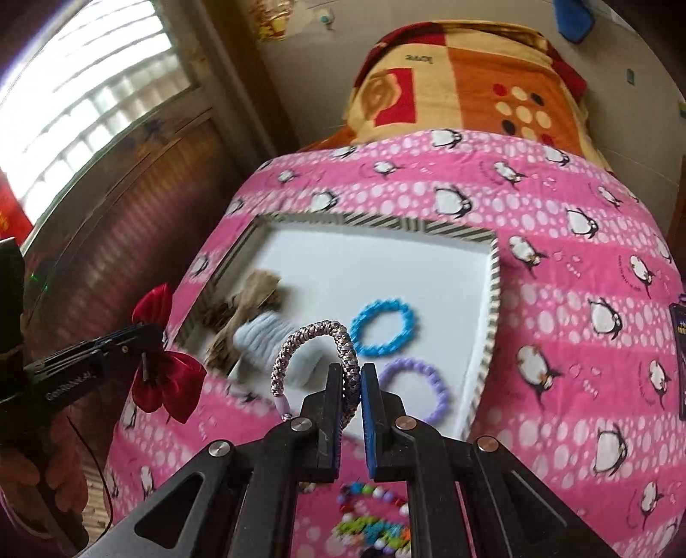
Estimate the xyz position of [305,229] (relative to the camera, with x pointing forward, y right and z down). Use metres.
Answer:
(0.359, -0.055, -0.105)

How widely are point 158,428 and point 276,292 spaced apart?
0.24 m

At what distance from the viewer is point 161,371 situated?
151 millimetres

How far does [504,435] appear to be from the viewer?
170 mm

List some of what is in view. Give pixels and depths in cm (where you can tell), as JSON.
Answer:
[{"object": "pink penguin-print quilt", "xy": [557, 300], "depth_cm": 21.3}, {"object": "blue ring bracelet", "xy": [383, 328]}, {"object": "white scrunchie", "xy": [274, 338], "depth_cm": 24.1}, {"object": "red bow", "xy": [165, 379], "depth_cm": 14.8}, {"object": "silver-and-pink braided bracelet", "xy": [315, 345]}]

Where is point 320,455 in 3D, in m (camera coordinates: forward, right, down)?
(0.069, -0.007, 0.044)

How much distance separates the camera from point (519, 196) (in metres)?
0.28

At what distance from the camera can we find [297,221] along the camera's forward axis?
351mm

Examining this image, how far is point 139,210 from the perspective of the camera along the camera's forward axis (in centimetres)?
38.8

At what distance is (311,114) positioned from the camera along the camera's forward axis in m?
0.64

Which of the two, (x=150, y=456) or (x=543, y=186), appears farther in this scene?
(x=543, y=186)

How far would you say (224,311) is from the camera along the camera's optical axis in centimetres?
29.8

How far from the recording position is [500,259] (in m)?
0.26

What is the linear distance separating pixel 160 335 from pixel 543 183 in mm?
482

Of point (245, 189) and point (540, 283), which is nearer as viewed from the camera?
point (540, 283)

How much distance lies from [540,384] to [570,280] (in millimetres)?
131

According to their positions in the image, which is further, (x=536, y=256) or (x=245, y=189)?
(x=245, y=189)

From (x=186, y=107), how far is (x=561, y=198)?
0.74 meters
